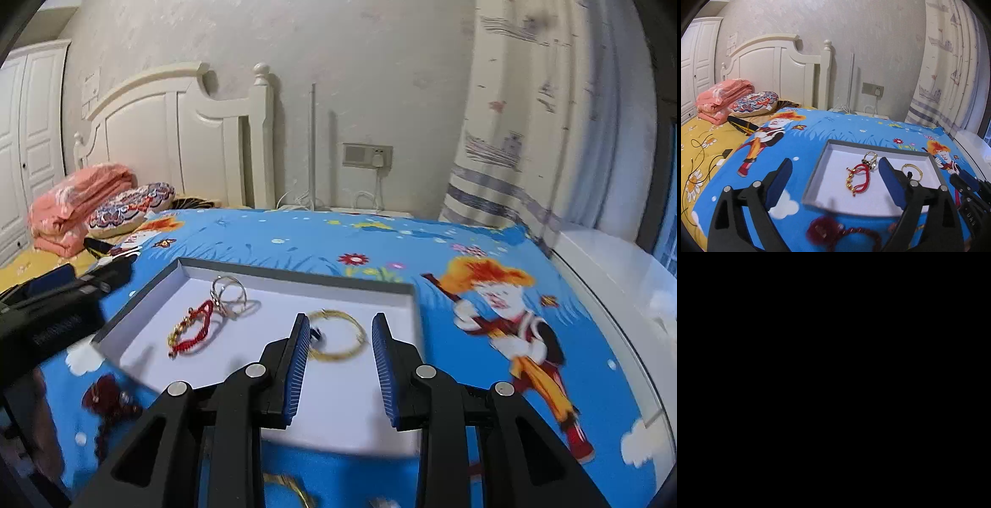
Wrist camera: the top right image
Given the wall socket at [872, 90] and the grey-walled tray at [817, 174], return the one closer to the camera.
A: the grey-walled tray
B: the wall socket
A
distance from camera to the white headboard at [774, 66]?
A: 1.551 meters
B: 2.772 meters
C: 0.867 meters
C
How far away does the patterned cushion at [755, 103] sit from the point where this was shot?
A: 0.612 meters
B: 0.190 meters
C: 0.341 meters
A
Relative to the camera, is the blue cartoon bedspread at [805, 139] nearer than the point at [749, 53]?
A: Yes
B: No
A
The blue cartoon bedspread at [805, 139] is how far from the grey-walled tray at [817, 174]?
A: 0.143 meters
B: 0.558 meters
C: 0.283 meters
A
